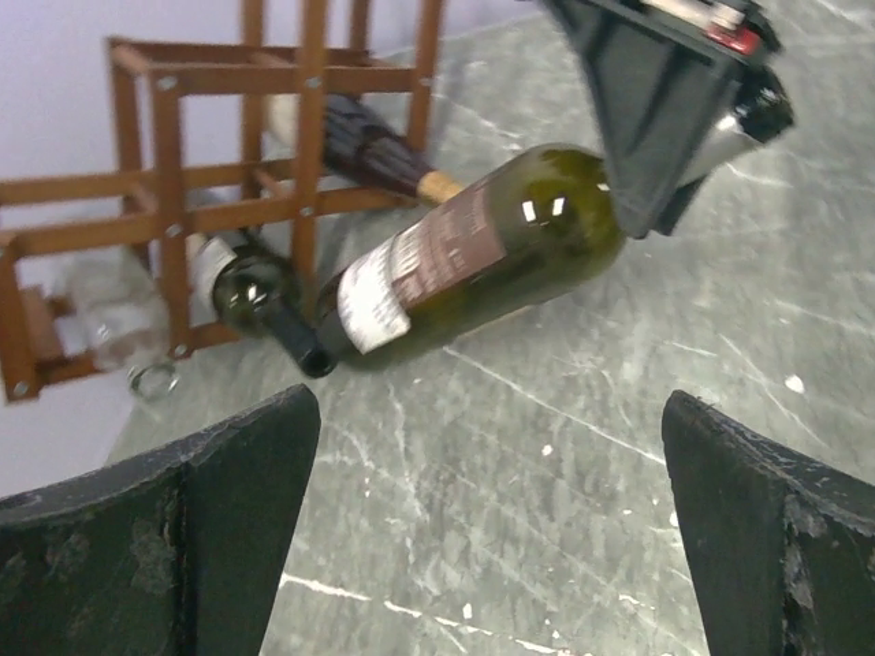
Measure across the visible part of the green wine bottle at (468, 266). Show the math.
Real size ≈ 6.7 cm
Edge pixels: (439, 206), (495, 319)
Apparent size = √((495 - 439)² + (319 - 206)²) = 126 px
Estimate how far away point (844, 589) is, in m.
0.068
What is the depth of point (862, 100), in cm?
42.0
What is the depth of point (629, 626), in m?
0.325
